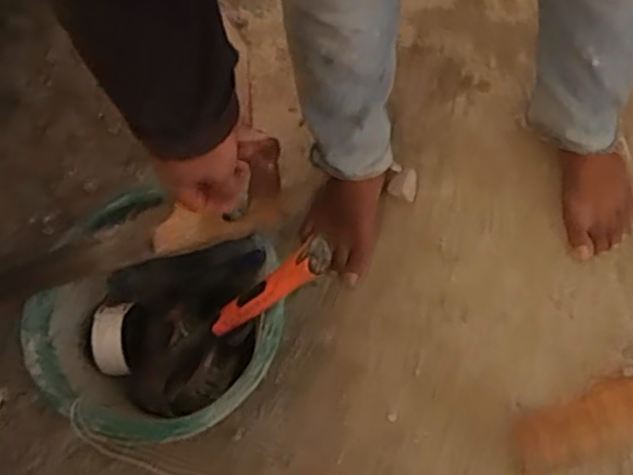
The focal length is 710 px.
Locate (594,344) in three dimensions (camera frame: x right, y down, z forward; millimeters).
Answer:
(351, 135, 879)

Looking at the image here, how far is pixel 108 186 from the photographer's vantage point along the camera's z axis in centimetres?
100.1

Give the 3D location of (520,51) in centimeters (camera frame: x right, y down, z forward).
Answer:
(30.0, -27.3, 103.7)

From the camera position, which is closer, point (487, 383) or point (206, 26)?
point (206, 26)

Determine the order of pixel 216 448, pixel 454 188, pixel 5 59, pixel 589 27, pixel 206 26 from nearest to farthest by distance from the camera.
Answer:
pixel 206 26, pixel 589 27, pixel 216 448, pixel 454 188, pixel 5 59

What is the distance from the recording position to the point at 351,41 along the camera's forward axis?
71.0cm

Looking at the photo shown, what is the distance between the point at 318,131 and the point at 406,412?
356 millimetres

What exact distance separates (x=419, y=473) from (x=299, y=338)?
0.726ft

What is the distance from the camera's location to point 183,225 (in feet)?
2.470

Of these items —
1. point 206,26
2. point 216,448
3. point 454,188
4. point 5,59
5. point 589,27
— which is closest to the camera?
point 206,26

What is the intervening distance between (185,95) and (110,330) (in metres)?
0.397

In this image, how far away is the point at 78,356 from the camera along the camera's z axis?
31.61 inches

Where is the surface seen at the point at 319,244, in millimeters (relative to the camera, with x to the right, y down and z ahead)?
(3, 7, 660)

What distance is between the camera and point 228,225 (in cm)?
75.8

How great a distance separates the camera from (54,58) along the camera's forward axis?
1092 millimetres

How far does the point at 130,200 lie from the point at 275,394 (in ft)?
0.961

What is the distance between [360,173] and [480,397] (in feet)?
1.022

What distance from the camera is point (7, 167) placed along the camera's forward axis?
1016mm

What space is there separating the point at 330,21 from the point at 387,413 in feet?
1.508

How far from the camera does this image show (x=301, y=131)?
102.4 centimetres

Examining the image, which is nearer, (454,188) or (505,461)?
(505,461)

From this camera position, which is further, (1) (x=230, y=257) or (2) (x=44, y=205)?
(2) (x=44, y=205)

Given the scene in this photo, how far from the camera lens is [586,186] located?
35.56 inches
